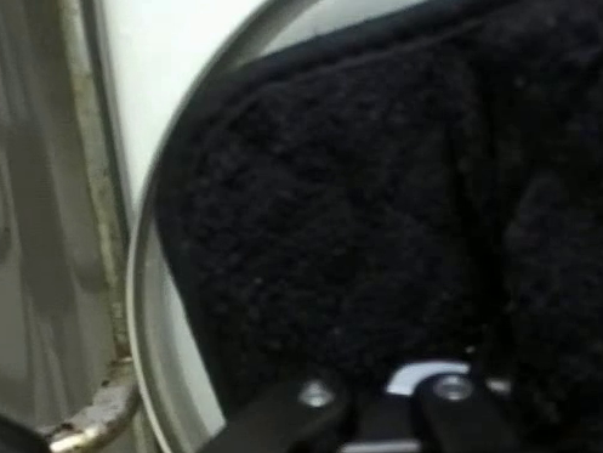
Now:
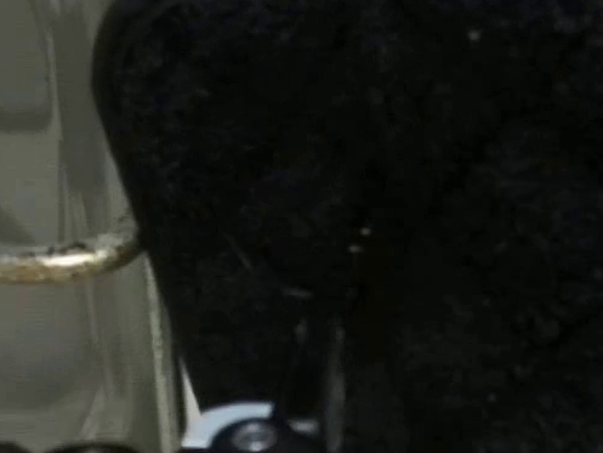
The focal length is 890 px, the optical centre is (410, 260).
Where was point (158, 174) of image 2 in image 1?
moved
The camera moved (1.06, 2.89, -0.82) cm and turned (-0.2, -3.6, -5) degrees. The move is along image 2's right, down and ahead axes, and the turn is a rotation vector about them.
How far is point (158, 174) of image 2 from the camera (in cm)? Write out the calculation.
In image 1: it moved, so can't triangulate
Depth by eye: about 16.4 cm
